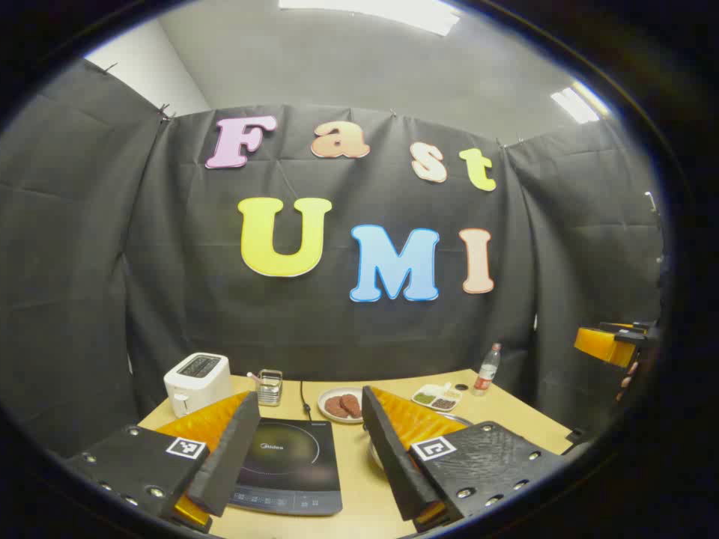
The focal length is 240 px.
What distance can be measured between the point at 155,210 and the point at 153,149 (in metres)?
0.43

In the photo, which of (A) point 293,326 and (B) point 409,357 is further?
(B) point 409,357

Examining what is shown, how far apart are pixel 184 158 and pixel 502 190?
5.537ft

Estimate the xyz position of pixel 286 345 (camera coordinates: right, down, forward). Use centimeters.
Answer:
(-27.3, 33.5, 84.8)

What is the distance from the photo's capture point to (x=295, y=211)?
0.88 m

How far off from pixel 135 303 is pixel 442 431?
1170 millimetres

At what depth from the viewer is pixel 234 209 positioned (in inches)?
32.38

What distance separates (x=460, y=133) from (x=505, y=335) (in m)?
1.31

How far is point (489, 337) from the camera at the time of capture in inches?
42.31

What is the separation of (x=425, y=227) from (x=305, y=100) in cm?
136.4

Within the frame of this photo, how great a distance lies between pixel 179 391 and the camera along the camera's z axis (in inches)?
15.64

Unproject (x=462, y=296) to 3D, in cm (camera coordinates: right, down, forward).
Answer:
(48.4, 13.4, 103.7)

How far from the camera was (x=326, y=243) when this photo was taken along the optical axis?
0.90 meters

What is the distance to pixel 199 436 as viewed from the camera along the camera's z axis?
6.8cm

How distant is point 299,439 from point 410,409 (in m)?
0.50

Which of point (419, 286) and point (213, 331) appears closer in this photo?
point (213, 331)

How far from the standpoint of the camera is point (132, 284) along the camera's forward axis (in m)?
0.69

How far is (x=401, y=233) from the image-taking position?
972 millimetres

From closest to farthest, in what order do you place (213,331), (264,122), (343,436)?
(343,436)
(213,331)
(264,122)

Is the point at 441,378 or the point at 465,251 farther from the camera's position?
the point at 465,251

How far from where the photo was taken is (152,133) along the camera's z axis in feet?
2.28

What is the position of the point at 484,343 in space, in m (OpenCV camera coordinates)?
(0.663, 0.414, 1.065)

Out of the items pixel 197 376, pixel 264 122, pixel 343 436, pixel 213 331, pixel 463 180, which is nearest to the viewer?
pixel 197 376
